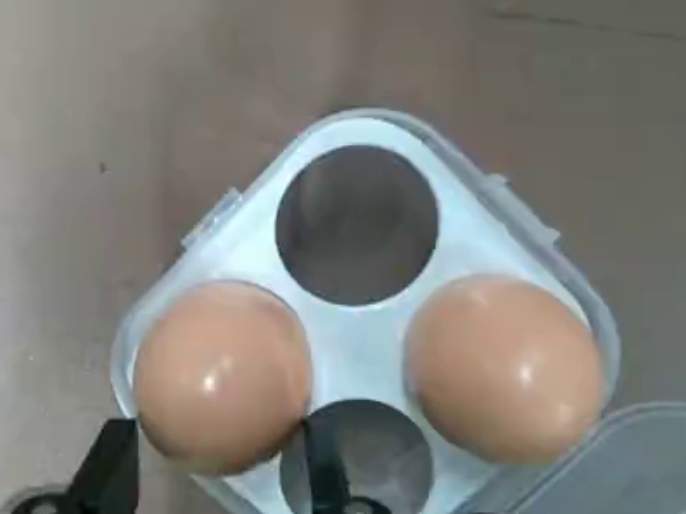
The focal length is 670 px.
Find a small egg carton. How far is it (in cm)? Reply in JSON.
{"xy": [372, 213], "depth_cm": 19.2}
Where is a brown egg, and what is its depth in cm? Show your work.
Location: (223, 383)
Endpoints: (222, 282), (222, 473)
Apparent size = 473 - 282 = 191 px
Physical size: about 4.2 cm
Depth = focal length * physical size / apparent size = 670 * 4.2 / 191 = 14.7 cm
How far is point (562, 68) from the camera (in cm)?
18.7
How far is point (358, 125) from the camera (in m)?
0.171
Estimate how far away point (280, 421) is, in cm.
14.7
